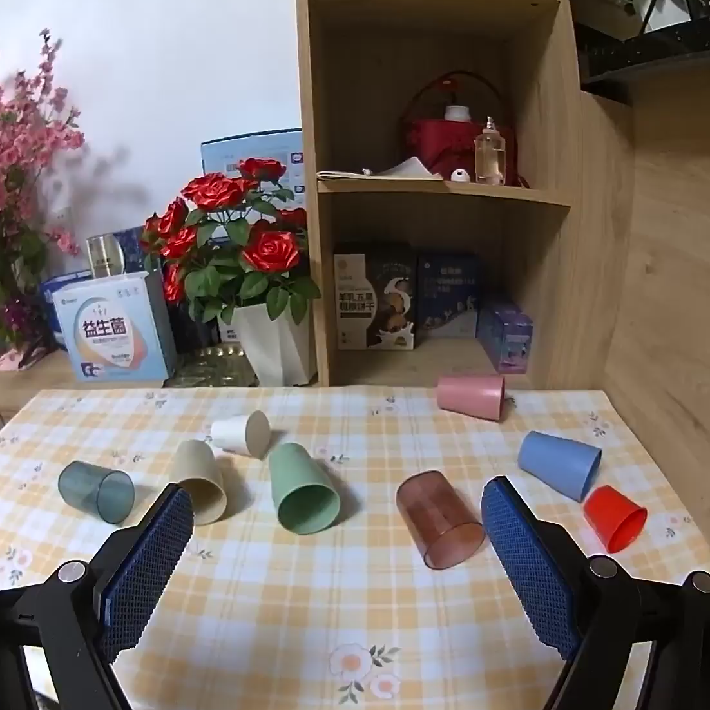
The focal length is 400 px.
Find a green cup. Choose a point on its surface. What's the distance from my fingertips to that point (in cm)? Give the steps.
Where the fingertips would meet: at (337, 493), depth ≈ 12.9 cm
Green cup: at (313, 498), depth ≈ 47.4 cm
Forward = object depth - fingertip depth = 47.4 - 12.9 = 34.5 cm
Right of the fingertips ≈ -2.6 cm
Down from the fingertips ≈ 10.4 cm
Total distance = sqrt(forward^2 + right^2 + down^2) = sqrt(34.5^2 + (-2.6)^2 + 10.4^2) = 36.1 cm
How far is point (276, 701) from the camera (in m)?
0.26
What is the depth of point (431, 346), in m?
0.92
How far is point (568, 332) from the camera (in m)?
0.63
